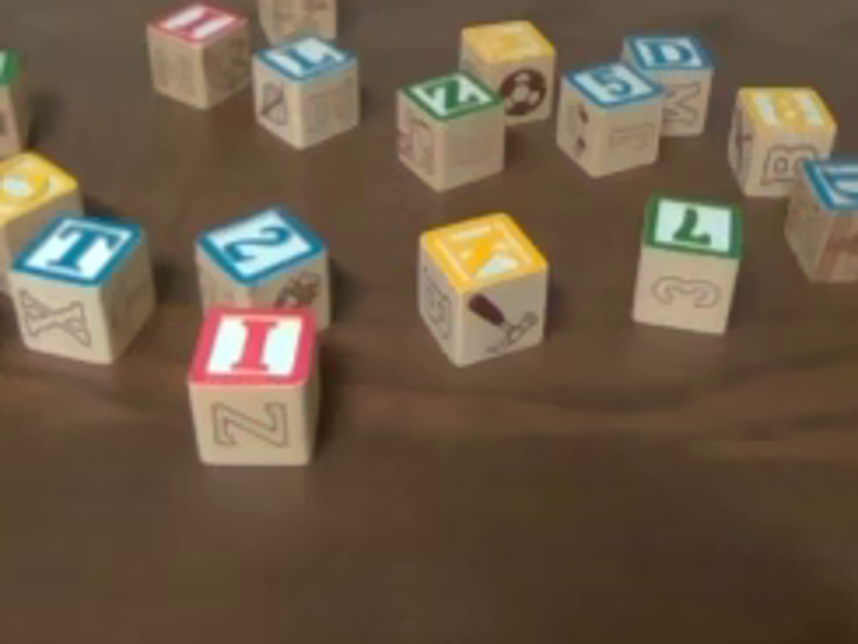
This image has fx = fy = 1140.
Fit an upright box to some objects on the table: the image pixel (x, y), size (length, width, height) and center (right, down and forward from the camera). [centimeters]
wooden alphabet block: [253, 372], [3.2, 2.7, 3.1], [-4.4, 1.9, 31.4] cm

